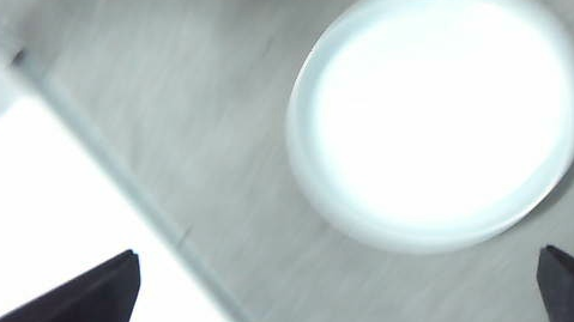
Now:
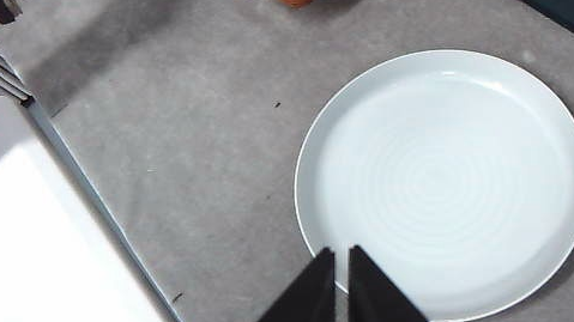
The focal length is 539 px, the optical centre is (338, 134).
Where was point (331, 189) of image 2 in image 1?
[327, 125]
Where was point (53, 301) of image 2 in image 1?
[65, 245]
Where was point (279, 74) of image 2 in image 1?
[269, 14]
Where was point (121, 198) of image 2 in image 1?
[122, 144]
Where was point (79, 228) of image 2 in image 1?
[83, 175]
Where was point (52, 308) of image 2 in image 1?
[65, 252]
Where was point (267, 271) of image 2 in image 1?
[270, 206]
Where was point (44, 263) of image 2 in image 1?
[53, 211]
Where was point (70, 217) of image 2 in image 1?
[73, 165]
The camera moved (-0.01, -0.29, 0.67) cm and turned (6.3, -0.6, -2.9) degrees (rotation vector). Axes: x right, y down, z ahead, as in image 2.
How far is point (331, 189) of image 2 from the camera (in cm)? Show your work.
Same point in image 1: (327, 125)
Lens distortion: small
Corrected for the turn = (327, 125) rotated by (-6.3, 0.6, 2.9) degrees = (332, 184)
Parallax in y = 184 - 189 = -5 px, too small to triangulate
Estimated depth ~ 37.4 cm
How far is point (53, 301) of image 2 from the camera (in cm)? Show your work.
Same point in image 1: (65, 245)
Lens distortion: small
Corrected for the turn = (65, 245) rotated by (-6.3, 0.6, 2.9) degrees = (58, 293)
Parallax in y = 293 - 301 = -8 px, too small to triangulate
Estimated depth ~ 40.0 cm
